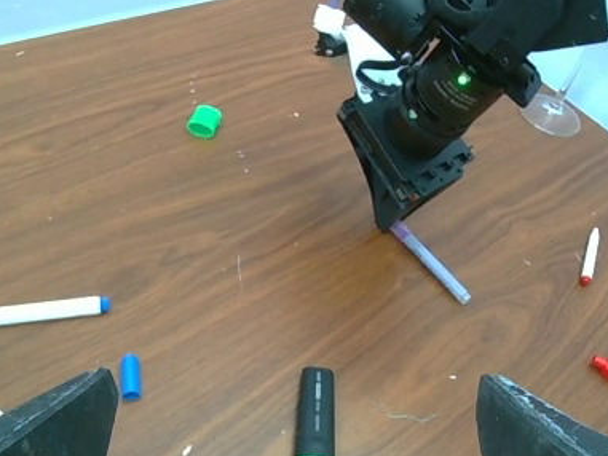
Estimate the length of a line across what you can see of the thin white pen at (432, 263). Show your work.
Physical span ≈ 9.7 cm
Edge pixels: (393, 225), (469, 300)
Span in the image = sqrt((469 - 393)^2 + (300 - 225)^2) = 107 px
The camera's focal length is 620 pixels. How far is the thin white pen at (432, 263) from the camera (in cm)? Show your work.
Depth = focal length * physical span / span in the image = 620 * 9.7 / 107 = 56.2 cm
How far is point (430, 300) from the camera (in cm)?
54.0
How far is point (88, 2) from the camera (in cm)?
66.3
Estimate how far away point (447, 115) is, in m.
0.43
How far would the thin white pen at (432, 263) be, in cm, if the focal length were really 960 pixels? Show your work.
Depth = focal length * physical span / span in the image = 960 * 9.7 / 107 = 87.0 cm
